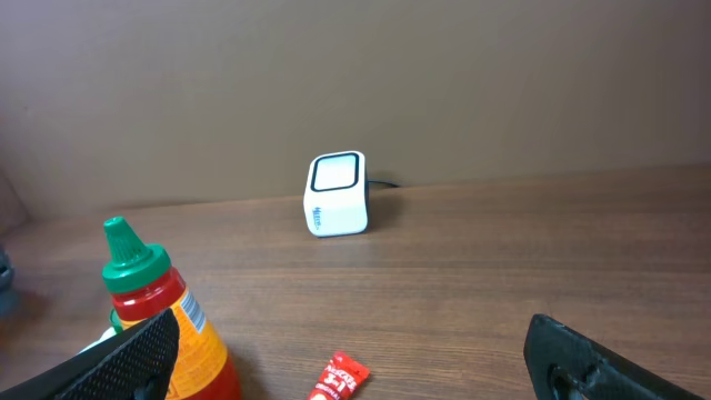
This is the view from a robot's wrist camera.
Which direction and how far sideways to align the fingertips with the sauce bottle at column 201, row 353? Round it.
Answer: Left 11 cm.
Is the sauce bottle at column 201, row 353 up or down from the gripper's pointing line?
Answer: Down.
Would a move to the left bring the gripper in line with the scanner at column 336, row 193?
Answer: Yes.
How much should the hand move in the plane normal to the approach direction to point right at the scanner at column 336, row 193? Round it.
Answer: Left 3 cm; down 13 cm.
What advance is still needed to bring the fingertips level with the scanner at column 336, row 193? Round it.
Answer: 39 cm.
